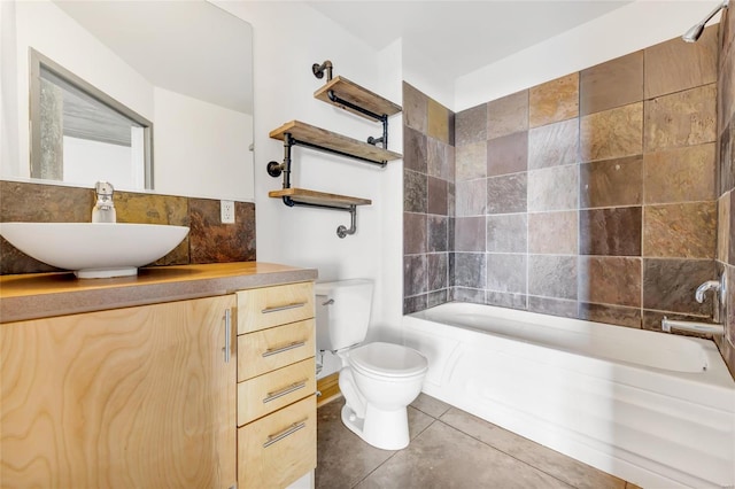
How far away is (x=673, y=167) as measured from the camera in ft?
5.45

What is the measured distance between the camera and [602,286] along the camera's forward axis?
6.23 ft

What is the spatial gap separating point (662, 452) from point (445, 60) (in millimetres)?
2622

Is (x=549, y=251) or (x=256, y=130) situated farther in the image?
(x=549, y=251)

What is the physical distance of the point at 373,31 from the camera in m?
1.99

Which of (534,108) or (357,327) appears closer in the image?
(357,327)

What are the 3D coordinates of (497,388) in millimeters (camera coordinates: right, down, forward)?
(727, 804, 1644)

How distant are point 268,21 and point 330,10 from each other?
445mm

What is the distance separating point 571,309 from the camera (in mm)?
2020

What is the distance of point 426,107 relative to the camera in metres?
2.29

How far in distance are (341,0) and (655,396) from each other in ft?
8.21

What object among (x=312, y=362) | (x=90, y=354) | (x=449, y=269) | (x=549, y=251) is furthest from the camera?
(x=449, y=269)

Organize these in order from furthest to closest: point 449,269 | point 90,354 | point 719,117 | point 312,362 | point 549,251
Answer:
point 449,269 > point 549,251 > point 719,117 > point 312,362 > point 90,354

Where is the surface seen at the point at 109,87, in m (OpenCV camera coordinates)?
(-1.01, -0.61, 1.15)

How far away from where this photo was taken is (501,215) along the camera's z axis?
235 centimetres

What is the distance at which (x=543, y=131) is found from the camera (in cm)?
214

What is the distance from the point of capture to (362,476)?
1.29 meters

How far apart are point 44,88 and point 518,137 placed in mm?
2605

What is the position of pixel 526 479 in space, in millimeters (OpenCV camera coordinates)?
(686, 1013, 1271)

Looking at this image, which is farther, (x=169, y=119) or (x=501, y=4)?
(x=501, y=4)

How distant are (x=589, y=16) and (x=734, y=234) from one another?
1.63 meters

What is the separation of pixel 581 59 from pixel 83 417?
2955 millimetres

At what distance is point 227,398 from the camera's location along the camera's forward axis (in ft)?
2.93
